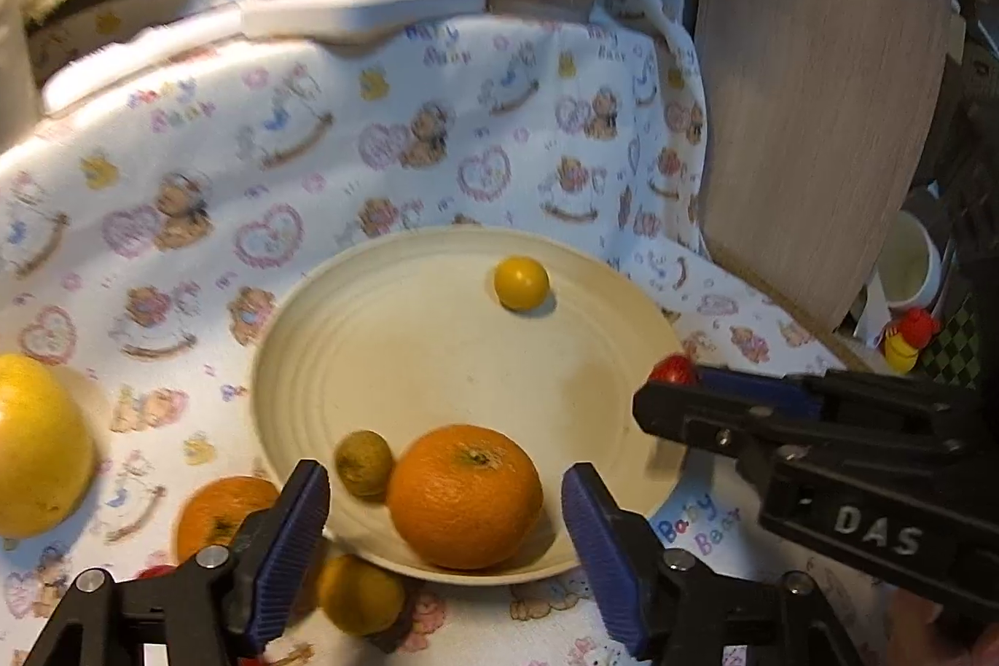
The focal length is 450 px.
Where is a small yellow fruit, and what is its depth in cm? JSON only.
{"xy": [521, 283], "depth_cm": 22.7}
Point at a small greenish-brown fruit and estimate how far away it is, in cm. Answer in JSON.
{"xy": [364, 464], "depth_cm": 15.5}
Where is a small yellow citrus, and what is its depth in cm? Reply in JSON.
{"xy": [361, 595], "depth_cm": 12.4}
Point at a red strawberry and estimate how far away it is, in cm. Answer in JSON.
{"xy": [674, 369], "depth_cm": 14.1}
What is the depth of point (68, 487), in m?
0.14
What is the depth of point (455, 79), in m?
0.20
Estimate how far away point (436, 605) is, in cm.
14.2
